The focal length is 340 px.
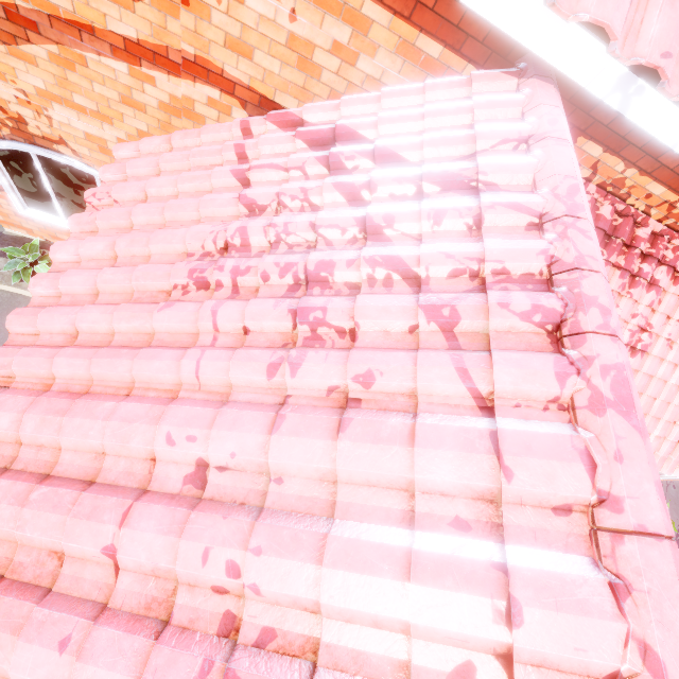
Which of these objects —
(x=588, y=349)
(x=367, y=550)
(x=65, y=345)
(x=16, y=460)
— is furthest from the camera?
(x=65, y=345)

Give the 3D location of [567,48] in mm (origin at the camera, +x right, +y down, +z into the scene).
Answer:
(1533, -1962, 2287)

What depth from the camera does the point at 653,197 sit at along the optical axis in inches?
153

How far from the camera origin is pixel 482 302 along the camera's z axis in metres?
1.93

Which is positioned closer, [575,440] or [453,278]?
[575,440]

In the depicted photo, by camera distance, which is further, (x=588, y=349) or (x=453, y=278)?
(x=453, y=278)

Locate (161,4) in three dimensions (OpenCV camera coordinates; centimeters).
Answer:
(-149, -281, 285)

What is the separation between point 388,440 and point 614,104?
3.03m

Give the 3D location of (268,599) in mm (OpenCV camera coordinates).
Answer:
(-326, 1204, 1569)

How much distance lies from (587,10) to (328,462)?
10.2ft

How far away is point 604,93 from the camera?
2496 millimetres

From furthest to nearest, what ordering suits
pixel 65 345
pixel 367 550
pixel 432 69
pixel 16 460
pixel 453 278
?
pixel 432 69
pixel 65 345
pixel 16 460
pixel 453 278
pixel 367 550

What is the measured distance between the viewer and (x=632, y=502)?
1.37 metres

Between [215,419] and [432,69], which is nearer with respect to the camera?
[215,419]

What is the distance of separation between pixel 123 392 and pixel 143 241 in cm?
139

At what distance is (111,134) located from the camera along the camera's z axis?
4004 mm

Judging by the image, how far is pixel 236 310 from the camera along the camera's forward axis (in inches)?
92.4

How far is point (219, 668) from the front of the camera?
1477mm

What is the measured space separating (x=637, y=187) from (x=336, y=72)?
3488mm

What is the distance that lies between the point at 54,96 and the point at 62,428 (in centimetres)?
373

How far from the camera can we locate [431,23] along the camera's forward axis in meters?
2.74

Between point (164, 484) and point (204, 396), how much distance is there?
0.54 m

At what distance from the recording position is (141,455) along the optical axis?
210cm
